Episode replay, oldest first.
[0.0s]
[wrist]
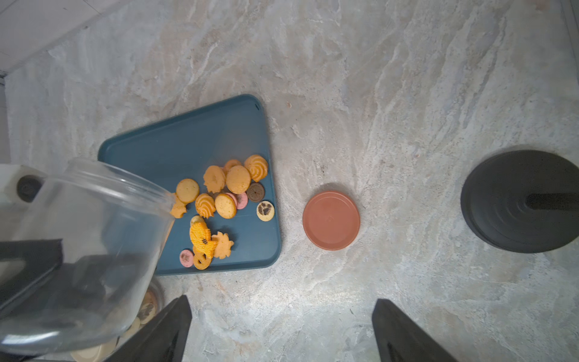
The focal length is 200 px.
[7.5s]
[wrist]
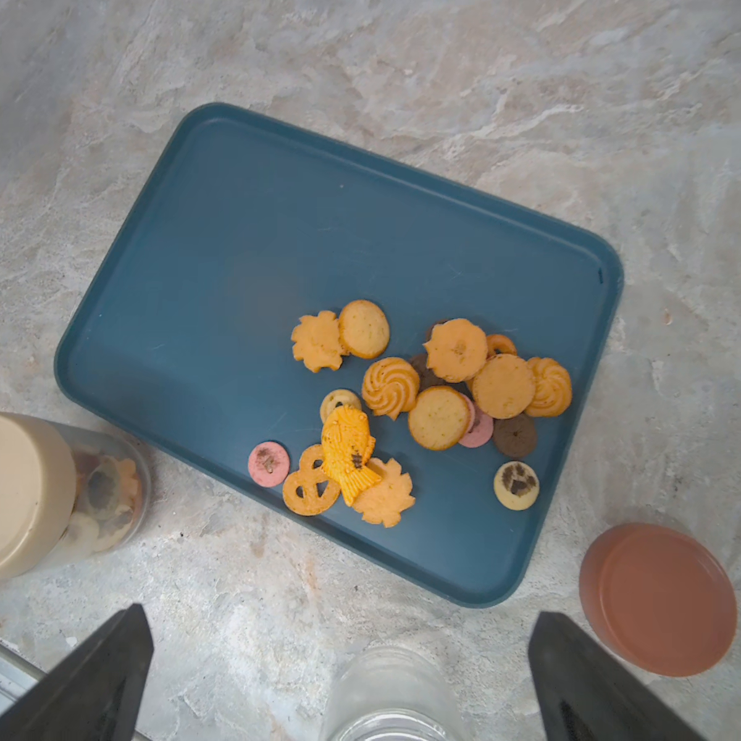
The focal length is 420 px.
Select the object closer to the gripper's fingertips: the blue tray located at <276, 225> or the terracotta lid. The terracotta lid.
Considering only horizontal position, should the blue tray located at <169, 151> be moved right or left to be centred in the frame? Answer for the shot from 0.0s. Right.
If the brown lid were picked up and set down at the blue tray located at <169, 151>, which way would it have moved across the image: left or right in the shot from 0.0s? Left.
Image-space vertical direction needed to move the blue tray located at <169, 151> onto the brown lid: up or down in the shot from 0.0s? Down.
